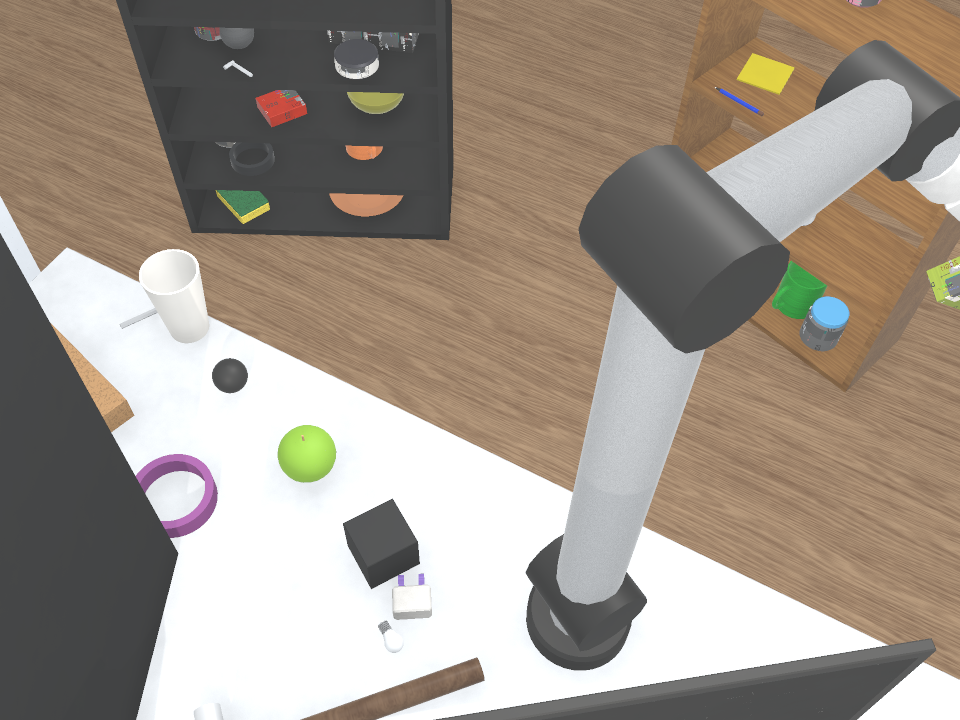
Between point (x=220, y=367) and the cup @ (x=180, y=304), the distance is 9 cm.
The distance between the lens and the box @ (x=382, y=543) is 108 cm.
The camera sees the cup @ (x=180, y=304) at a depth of 122 cm.
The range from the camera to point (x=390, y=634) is 107 cm.
